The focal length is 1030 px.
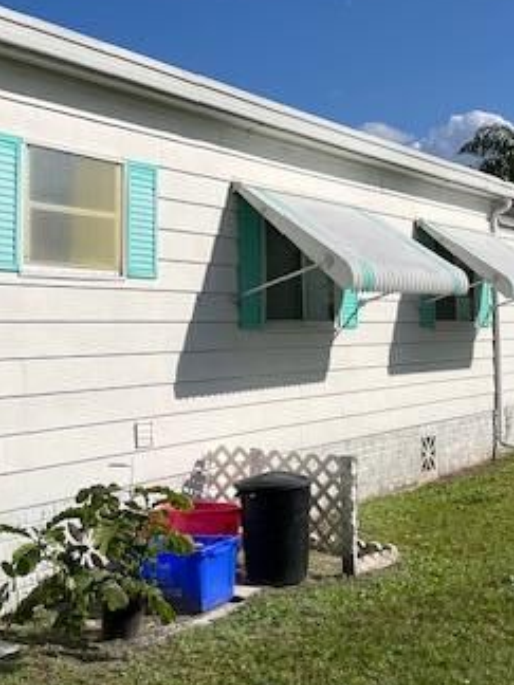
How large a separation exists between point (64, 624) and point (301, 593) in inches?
70.0

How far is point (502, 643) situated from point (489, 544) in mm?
2551

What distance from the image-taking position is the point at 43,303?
6625 millimetres

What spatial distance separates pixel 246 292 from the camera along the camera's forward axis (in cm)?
853

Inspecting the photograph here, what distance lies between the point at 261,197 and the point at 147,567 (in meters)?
3.36

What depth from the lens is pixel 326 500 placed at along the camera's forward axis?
8.04 m

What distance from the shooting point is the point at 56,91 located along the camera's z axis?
6732 mm

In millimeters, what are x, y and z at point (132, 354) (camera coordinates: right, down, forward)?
(-893, 78, 7415)

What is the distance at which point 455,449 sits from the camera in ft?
40.8

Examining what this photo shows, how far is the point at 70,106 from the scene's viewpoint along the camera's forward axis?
6.85 metres

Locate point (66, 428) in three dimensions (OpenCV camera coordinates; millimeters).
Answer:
(-1245, 555, 6823)

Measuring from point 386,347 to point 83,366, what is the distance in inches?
185

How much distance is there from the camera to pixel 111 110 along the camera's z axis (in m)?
7.20

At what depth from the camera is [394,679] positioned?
5.33m

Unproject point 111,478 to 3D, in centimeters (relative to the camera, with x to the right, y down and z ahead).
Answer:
(-100, 93, 718)

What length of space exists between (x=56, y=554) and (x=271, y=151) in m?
4.43

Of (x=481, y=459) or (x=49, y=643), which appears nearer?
(x=49, y=643)

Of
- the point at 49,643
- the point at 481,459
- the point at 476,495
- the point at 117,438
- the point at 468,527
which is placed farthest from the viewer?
the point at 481,459

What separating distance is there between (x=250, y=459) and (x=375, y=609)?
215cm

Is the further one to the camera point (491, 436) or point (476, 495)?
point (491, 436)

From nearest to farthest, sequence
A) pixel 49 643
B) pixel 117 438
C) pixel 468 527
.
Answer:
pixel 49 643, pixel 117 438, pixel 468 527

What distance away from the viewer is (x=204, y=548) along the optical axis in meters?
6.60

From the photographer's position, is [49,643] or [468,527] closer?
[49,643]
